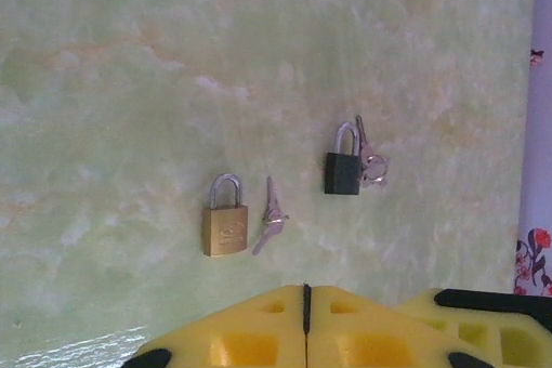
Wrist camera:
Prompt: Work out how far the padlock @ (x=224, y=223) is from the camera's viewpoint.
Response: 221 millimetres.

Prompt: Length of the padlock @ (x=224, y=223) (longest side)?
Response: 41 millimetres.

